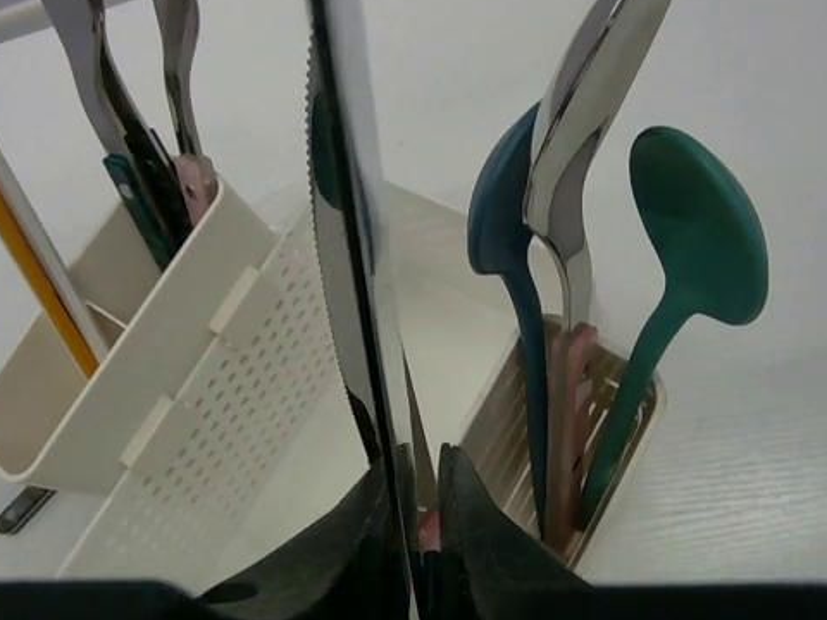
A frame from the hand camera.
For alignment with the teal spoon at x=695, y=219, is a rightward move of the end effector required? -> Yes
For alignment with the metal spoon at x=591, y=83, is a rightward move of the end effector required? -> Yes
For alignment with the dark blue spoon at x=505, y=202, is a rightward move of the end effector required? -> Yes
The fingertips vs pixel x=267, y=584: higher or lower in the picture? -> Higher
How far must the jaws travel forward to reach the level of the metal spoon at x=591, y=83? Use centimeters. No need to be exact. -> 4 cm
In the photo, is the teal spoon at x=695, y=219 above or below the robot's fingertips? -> Above
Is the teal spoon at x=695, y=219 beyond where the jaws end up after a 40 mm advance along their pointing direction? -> No
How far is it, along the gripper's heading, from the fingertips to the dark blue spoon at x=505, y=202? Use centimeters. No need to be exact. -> 5 cm
